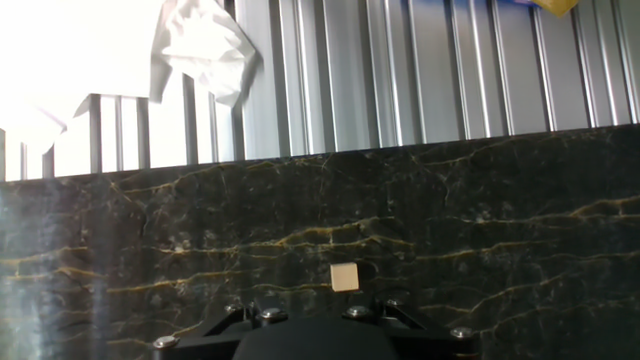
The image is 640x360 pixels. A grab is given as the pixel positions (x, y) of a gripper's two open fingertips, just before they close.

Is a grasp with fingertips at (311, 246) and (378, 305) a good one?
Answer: Yes

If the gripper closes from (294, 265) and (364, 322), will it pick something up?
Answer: No

